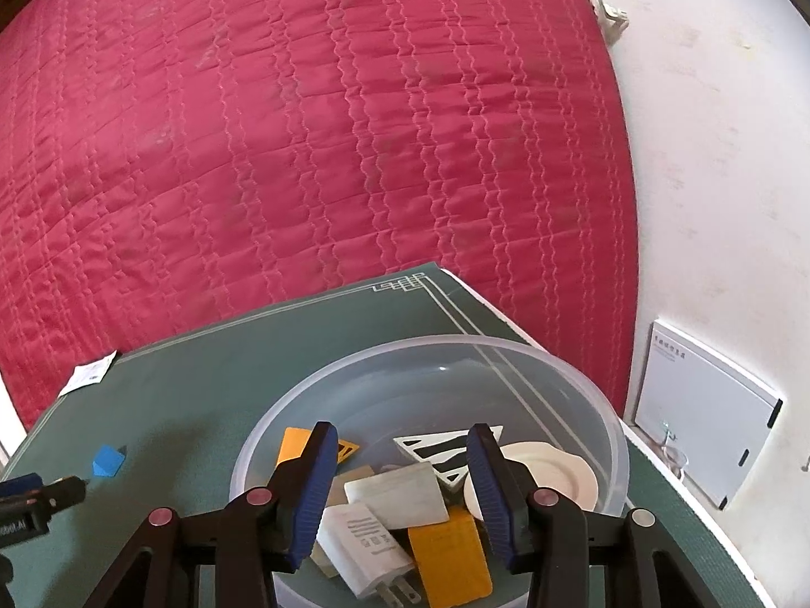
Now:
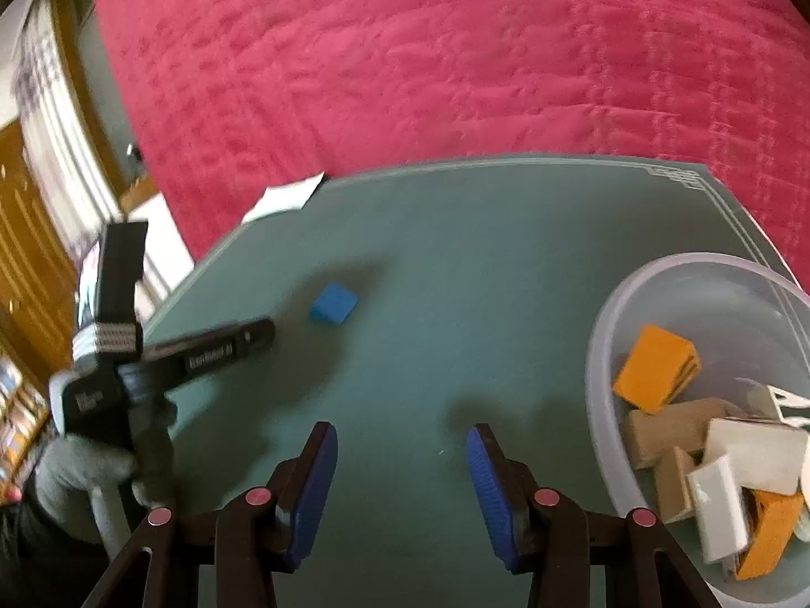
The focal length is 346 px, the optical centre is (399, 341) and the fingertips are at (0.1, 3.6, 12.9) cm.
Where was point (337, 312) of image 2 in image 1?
[109, 468]
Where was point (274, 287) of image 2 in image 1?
[79, 454]
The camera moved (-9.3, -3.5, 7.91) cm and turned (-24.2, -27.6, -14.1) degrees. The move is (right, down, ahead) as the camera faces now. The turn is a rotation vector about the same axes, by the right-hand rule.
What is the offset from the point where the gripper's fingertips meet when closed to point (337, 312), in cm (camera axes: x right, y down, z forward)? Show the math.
Match in image 1: (109, 468)
Lens distortion: too large to triangulate
Estimated depth ≈ 26.8 cm
Right of the camera = (x - centre x) · depth / focal length = (337 - 399) · 26.8 / 346 = -4.8 cm
Down from the camera = (y - centre y) · depth / focal length = (312 - 341) · 26.8 / 346 = -2.2 cm
Offset = (right, down, depth) - fingertips = (-4.8, -2.2, 26.8) - (0.1, 3.6, 12.9) = (-4.9, -5.8, 13.9) cm
Between the fingers? no
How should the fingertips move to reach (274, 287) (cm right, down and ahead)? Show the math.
Match in image 1: (79, 454)
Lens distortion: too large to triangulate
Estimated depth ≈ 34.4 cm
Right of the camera ≈ -13.2 cm
Down from the camera ≈ -5.6 cm
Offset = (right, down, depth) - fingertips = (-13.2, -5.6, 34.4) - (0.1, 3.6, 12.9) = (-13.3, -9.2, 21.5) cm
Between the fingers? no
